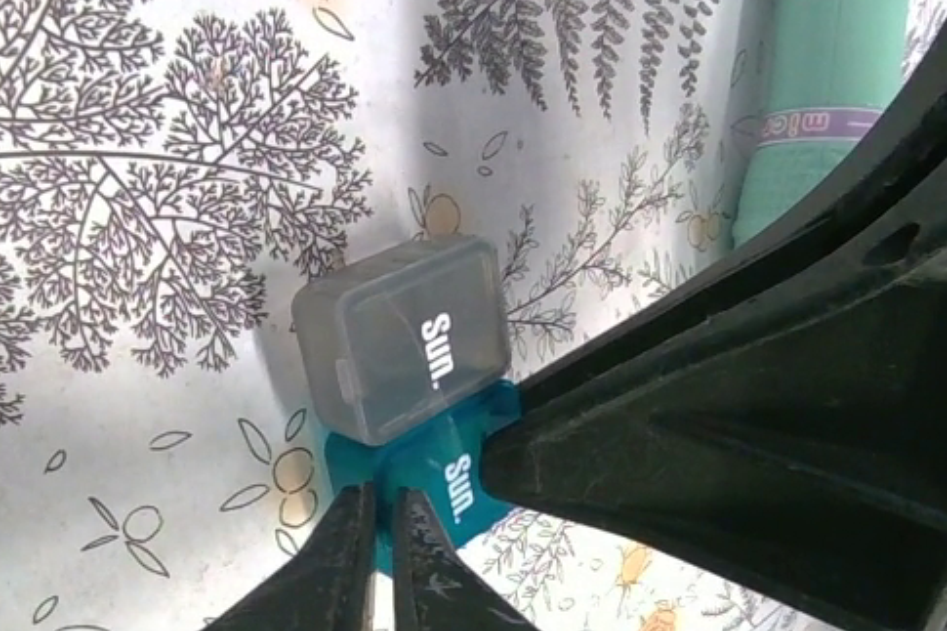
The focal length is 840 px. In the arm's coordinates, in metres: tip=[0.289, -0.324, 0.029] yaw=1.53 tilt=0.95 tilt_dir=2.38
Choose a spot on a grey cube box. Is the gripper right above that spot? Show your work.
Grey cube box: pixel (403, 329)
Going straight down, the gripper lands at: (306, 479)
Offset right in the image ≈ 0.003 m
Offset up in the image ≈ 0.032 m
Image right, in the arm's axes = (cos(yaw), sin(yaw)) = (cos(1.53), sin(1.53)) = (0.041, 0.999)
Image up, in the arm's axes = (-sin(yaw), cos(yaw)) = (-0.999, 0.041)
Move = offset right · image right + offset up · image up = 0.003 · (0.041, 0.999) + 0.032 · (-0.999, 0.041) = (-0.032, 0.004) m
Target = tip + move = (0.289, -0.324) + (-0.032, 0.004) = (0.257, -0.320) m
Length of the move = √((-0.032)² + 0.004²) = 0.032 m
Lined up (within 0.02 m)? 0.032 ≥ 0.02, so no
